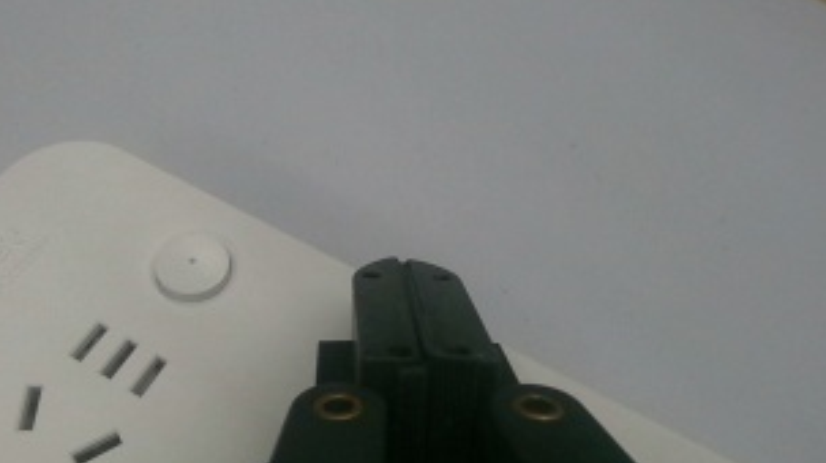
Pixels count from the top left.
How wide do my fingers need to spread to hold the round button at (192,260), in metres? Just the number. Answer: 0.014
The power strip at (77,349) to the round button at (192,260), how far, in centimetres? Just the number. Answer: 2.6
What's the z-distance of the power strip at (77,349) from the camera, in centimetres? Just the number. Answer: 10.3
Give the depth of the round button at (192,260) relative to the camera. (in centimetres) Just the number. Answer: 11.3
